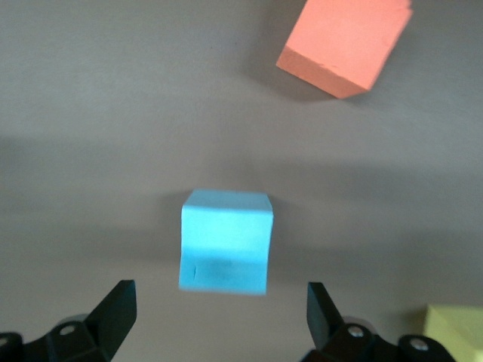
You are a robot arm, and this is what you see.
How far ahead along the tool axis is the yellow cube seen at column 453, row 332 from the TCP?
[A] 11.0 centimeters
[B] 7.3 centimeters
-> B
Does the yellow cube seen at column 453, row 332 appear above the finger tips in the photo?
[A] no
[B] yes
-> A
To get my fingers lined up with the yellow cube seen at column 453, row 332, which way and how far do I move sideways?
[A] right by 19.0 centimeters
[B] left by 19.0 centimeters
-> A
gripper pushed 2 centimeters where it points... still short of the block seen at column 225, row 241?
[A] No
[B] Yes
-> B
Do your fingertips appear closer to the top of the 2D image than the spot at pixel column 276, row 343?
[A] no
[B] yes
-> B
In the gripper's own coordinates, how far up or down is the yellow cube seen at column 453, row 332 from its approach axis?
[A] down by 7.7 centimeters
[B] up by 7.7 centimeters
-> A
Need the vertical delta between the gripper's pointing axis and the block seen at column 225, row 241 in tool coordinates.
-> Up by 1.4 centimeters
